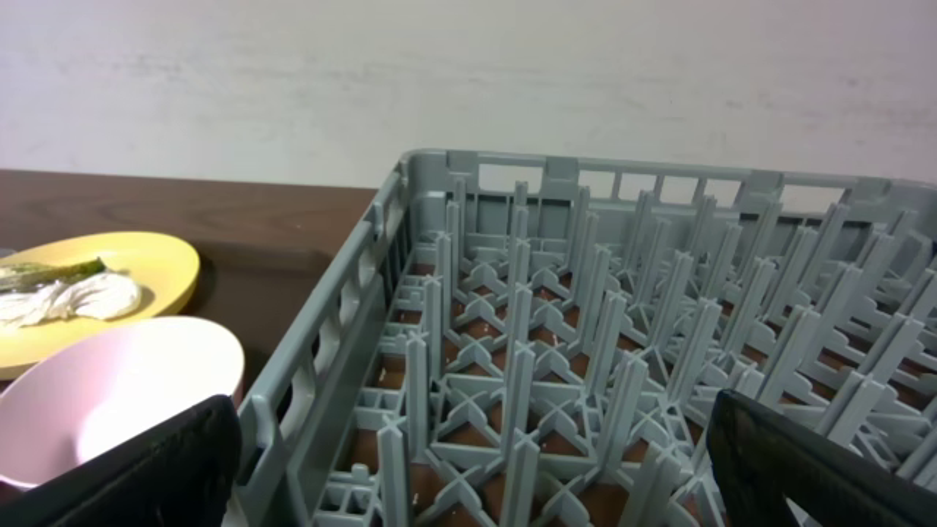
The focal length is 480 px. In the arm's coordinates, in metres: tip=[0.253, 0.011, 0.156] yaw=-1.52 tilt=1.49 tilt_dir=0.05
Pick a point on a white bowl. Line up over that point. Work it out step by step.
White bowl: at (103, 388)
Going straight down, the gripper lands: below the image
Error right in the image ≈ -0.216 m
Error up in the image ≈ 0.142 m
Image right, in the arm's axes = (cos(yaw), sin(yaw)) = (cos(-1.52), sin(-1.52)) = (0.051, -0.999)
Image up, in the arm's axes = (-sin(yaw), cos(yaw)) = (0.999, 0.051)
Move = error right × image right + error up × image up = -0.216 × (0.051, -0.999) + 0.142 × (0.999, 0.051) = (0.131, 0.223) m
Target = tip + move = (0.253, 0.011) + (0.131, 0.223) = (0.384, 0.234) m
Distance to move = √(0.131² + 0.223²) = 0.259 m
Lined up before moving (within 0.02 m)? 0.259 ≥ 0.02, so no
